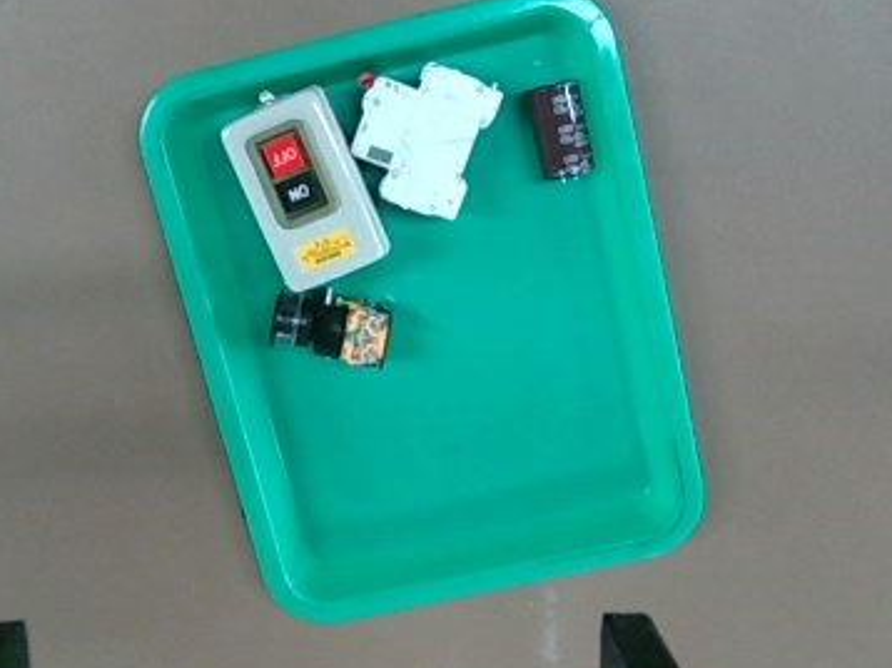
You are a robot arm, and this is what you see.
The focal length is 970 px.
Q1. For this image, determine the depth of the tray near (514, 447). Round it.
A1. 58 centimetres

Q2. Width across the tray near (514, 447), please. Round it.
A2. 26 centimetres

